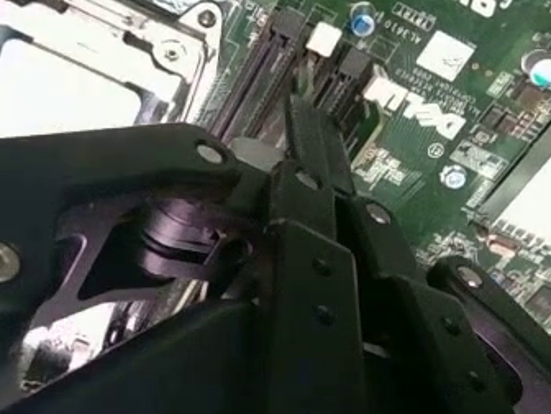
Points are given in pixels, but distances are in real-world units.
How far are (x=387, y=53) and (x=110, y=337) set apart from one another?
0.149 m

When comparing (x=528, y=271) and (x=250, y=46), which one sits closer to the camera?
(x=250, y=46)

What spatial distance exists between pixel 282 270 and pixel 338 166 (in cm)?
6.2

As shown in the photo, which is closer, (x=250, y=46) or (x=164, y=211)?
(x=164, y=211)

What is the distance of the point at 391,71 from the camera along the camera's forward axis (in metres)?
0.192

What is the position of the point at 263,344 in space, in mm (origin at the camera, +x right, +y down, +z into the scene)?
(-2, 16, 79)

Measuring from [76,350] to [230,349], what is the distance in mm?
202

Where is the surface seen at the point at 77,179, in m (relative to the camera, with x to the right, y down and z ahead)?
(-0.028, -0.004, 0.091)

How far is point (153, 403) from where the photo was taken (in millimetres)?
69

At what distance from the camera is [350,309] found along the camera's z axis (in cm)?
9.0

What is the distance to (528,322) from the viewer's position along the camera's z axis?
119 millimetres

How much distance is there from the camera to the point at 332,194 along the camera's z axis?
0.129m

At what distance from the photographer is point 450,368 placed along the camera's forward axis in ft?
0.287

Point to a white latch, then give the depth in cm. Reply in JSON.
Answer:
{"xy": [322, 38], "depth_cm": 16.7}

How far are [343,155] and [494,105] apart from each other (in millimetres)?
68

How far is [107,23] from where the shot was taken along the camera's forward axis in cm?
18.0

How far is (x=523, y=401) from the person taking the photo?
0.109 m

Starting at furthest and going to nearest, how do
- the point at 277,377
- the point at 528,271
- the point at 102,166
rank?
1. the point at 528,271
2. the point at 102,166
3. the point at 277,377
